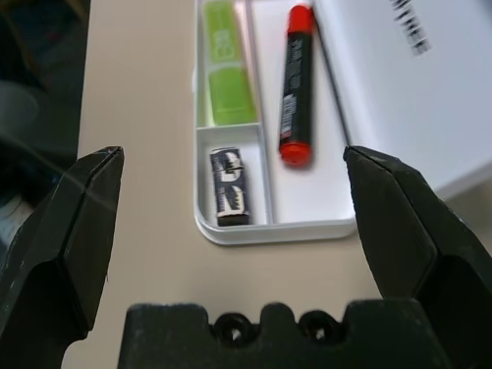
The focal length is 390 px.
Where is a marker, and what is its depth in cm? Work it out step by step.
Pixel: (295, 132)
Opposite edges: (284, 85), (311, 86)
Apparent size = √((311 - 284)² + (86 - 85)²) = 27 px
True size ≈ 1.6 cm
Distance from the camera = focal length × true size / apparent size = 390 × 1.6 / 27 = 23.1 cm
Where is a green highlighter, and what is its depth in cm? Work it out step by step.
Pixel: (230, 88)
Opposite edges: (206, 65), (244, 59)
Apparent size = √((244 - 206)² + (65 - 59)²) = 38 px
True size ≈ 2.5 cm
Distance from the camera = focal length × true size / apparent size = 390 × 2.5 / 38 = 25.7 cm
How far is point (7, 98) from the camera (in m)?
0.431
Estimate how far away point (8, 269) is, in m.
0.074
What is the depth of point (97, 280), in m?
0.096
